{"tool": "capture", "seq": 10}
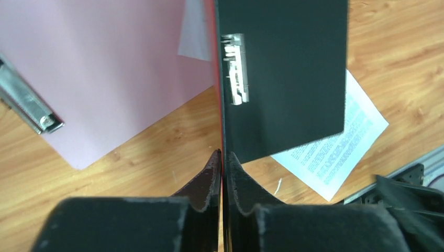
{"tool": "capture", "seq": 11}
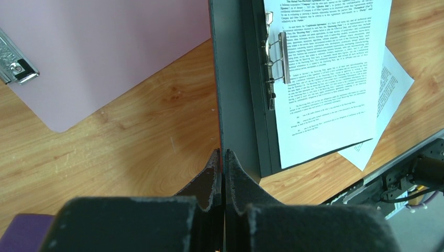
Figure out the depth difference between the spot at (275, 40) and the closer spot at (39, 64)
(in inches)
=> Roughly 3.5 inches farther from the camera.
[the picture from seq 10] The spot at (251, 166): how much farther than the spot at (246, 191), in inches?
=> Estimated 12.1 inches.
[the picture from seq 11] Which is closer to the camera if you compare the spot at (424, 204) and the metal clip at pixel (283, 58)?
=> It looks like the metal clip at pixel (283, 58) is nearer.
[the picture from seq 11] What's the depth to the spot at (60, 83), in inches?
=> Roughly 9.5 inches from the viewpoint.
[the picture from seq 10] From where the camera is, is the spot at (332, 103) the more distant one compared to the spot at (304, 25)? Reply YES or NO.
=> YES
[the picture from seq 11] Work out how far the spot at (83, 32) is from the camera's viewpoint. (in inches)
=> Approximately 9.5 inches.
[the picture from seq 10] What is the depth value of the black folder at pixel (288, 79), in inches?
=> It's roughly 14.3 inches from the lens.
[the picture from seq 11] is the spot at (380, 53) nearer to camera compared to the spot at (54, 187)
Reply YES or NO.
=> NO
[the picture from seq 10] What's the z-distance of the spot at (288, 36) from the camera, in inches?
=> Depth: 13.6 inches.
